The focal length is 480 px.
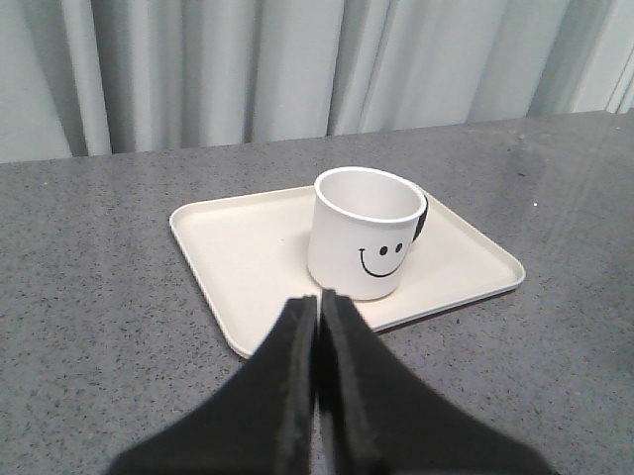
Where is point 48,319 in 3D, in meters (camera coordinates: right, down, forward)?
(-0.193, 0.074, 0.350)

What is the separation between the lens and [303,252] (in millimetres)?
458

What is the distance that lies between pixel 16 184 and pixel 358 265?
0.36m

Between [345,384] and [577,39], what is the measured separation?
106.0 cm

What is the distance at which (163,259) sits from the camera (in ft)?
1.39

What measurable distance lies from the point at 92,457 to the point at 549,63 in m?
0.98

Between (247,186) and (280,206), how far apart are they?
59mm

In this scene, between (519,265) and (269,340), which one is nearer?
(269,340)

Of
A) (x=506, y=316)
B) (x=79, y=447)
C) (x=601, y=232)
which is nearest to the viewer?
(x=79, y=447)

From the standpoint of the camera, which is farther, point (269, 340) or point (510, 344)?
point (510, 344)

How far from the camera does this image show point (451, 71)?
0.81 meters

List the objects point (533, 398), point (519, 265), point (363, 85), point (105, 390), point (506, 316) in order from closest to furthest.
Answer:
1. point (105, 390)
2. point (533, 398)
3. point (506, 316)
4. point (519, 265)
5. point (363, 85)

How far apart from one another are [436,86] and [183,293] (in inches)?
23.48

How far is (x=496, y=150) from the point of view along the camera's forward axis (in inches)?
30.82

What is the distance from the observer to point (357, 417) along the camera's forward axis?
6.9 cm

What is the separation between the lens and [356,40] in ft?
2.25

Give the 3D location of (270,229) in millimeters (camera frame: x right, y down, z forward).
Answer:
(-47, 14, 486)

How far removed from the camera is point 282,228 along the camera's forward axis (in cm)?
49.0

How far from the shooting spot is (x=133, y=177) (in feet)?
1.77

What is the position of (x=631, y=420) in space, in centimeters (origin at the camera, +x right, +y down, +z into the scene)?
(22.4, 14.6, 34.8)

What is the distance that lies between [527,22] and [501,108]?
0.519 ft

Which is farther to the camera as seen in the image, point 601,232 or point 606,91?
point 606,91

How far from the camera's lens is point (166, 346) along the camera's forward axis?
343mm
